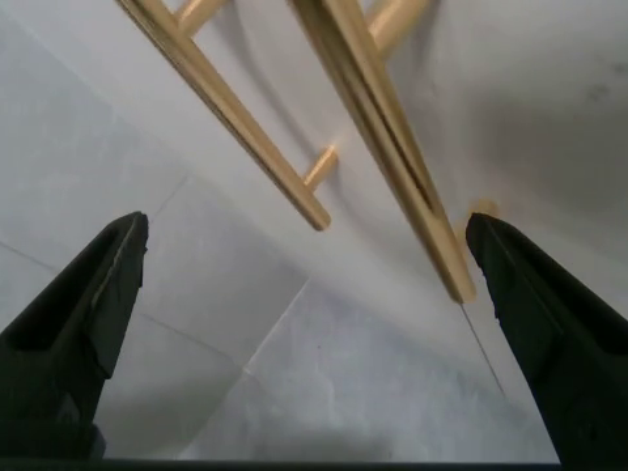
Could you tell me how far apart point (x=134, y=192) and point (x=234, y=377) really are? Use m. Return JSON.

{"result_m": 0.445}

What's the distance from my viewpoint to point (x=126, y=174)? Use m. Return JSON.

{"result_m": 0.532}

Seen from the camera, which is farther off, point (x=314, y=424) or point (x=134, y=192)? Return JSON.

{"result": "point (x=314, y=424)"}

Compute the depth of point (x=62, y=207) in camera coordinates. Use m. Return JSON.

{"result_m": 0.496}

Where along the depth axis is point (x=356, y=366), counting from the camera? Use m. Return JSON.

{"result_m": 0.781}

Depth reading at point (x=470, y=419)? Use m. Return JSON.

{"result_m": 0.656}

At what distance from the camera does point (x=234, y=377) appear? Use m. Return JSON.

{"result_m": 0.831}

